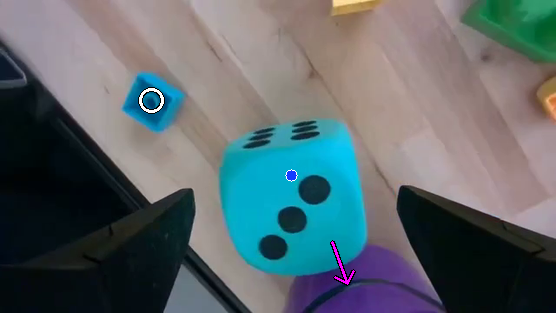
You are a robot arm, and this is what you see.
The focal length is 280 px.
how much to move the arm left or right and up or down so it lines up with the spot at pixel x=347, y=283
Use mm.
30 mm right and 67 mm down

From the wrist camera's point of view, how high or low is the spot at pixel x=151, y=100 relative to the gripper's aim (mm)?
20 mm up

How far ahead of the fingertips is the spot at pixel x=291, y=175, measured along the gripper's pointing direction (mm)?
about 40 mm

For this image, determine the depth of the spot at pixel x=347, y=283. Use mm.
about 158 mm

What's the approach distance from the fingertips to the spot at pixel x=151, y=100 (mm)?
about 115 mm

